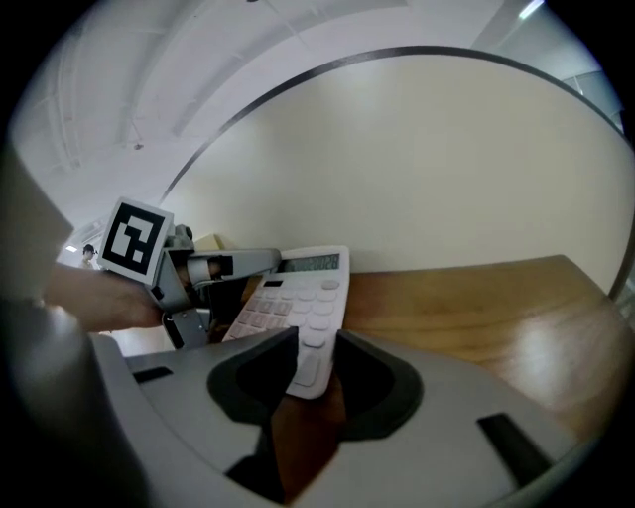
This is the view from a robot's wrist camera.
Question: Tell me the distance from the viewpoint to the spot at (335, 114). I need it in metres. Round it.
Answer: That's 0.13 m.

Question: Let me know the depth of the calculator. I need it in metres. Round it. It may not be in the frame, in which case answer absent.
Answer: 0.14 m.

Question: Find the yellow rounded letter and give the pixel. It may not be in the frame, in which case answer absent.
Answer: absent

